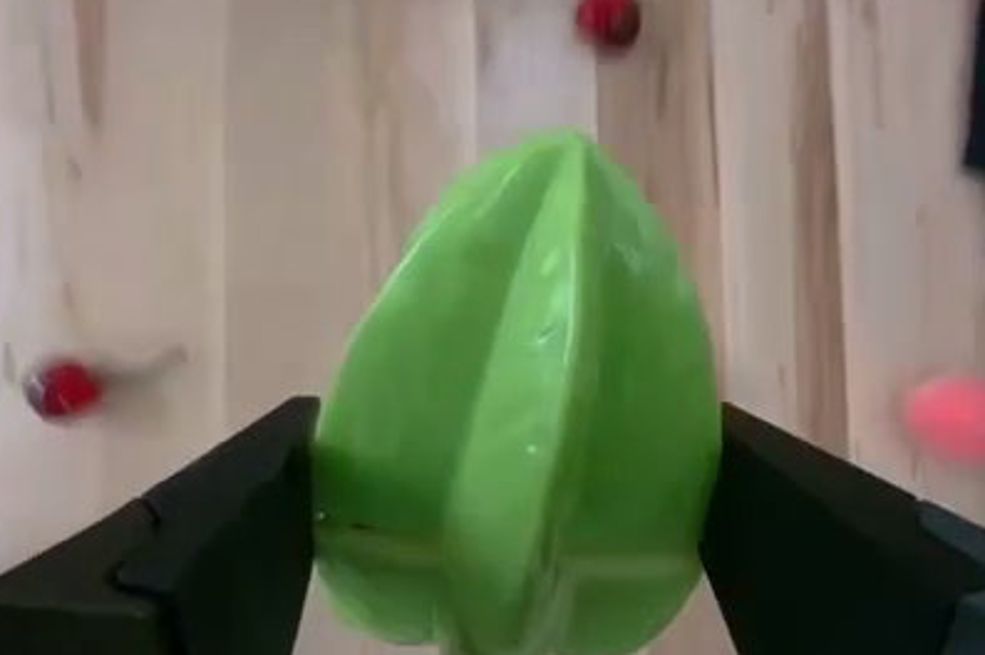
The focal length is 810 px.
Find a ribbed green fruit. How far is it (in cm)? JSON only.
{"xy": [519, 405], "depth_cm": 8.5}
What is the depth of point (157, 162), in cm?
29.1
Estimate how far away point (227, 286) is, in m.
0.289
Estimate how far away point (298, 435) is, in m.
0.092
